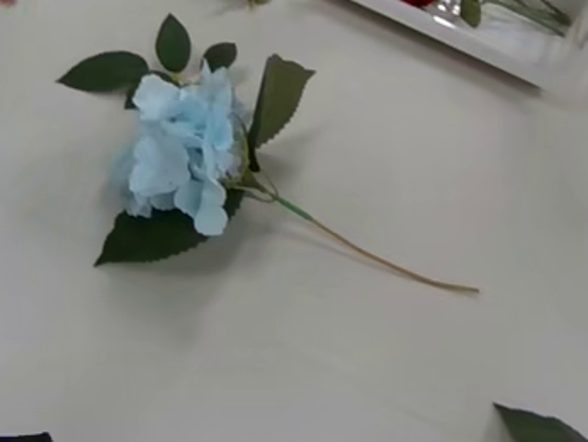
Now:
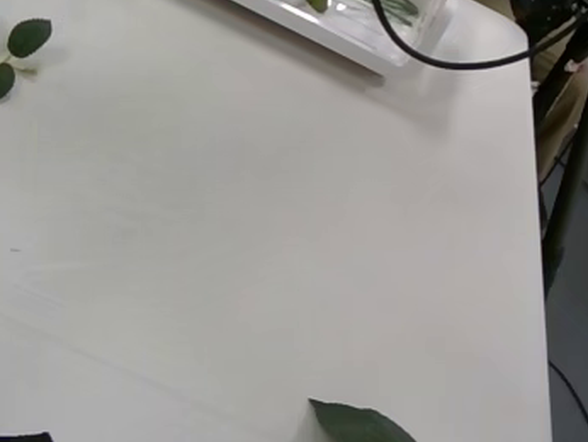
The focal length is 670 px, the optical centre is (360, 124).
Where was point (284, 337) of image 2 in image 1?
[465, 342]
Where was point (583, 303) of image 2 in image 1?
out of view
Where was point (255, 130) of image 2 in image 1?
[422, 142]
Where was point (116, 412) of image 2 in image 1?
[319, 403]
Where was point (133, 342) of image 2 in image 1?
[329, 340]
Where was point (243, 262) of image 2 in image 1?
[422, 269]
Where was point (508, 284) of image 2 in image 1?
out of view
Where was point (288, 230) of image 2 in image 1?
[460, 239]
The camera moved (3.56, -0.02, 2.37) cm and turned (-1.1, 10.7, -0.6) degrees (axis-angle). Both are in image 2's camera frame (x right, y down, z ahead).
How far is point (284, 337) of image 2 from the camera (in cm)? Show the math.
Match in image 1: (465, 342)
Lens distortion: small
Corrected for the turn = (465, 342) rotated by (1.1, -10.7, 0.6) degrees = (337, 326)
Disparity in x = 337 - 284 = 53 px
Pixels from centre = 337 - 360 = -23 px
Depth = (focal length × move right - pixels from centre × move ahead) / disparity = (670 × 3.56 - (-23) × 2.37) / 53 = (2385.2 - (-54.51)) / 53 = 2439.71 / 53 = 46.0 cm
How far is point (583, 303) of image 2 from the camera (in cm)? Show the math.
Match in image 1: out of view, so can't triangulate
Depth ≈ 200.2 cm
